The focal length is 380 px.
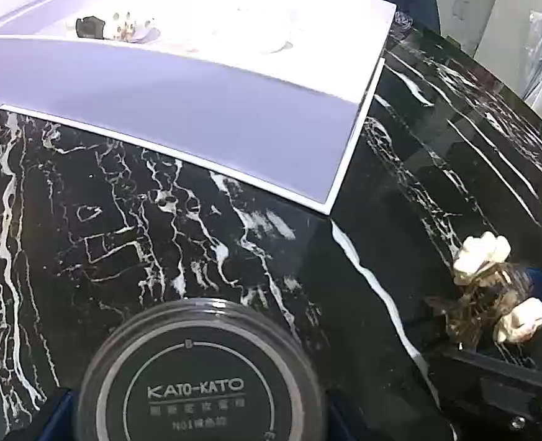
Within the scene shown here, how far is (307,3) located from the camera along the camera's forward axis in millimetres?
308

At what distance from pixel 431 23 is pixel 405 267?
65.2 centimetres

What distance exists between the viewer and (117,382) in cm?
8.6

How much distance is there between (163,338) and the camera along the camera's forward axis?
9.6 cm

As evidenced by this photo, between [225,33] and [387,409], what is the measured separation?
0.27 metres

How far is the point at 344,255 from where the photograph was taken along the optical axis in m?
0.16

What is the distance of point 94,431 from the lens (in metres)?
0.08

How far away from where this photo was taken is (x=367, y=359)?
133 millimetres

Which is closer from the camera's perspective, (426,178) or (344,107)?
(344,107)

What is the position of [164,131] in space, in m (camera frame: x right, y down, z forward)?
(-0.051, -0.045, 0.180)

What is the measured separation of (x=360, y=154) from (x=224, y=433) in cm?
17.1

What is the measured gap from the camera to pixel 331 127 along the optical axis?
14.6cm

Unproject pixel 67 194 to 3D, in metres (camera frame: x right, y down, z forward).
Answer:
(-0.095, -0.015, 0.163)

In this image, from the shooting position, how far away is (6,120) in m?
0.20

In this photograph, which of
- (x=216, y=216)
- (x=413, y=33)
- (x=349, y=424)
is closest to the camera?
(x=349, y=424)

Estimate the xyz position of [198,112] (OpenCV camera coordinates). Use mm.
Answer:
(-31, -49, 164)

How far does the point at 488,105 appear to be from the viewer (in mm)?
321

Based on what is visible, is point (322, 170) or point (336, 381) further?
point (322, 170)

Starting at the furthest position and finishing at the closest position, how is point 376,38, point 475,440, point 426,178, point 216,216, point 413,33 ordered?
point 413,33 → point 376,38 → point 426,178 → point 216,216 → point 475,440

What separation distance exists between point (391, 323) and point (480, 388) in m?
0.05

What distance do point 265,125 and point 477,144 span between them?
192mm

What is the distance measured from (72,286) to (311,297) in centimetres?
9.4

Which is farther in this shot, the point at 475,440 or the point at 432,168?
the point at 432,168
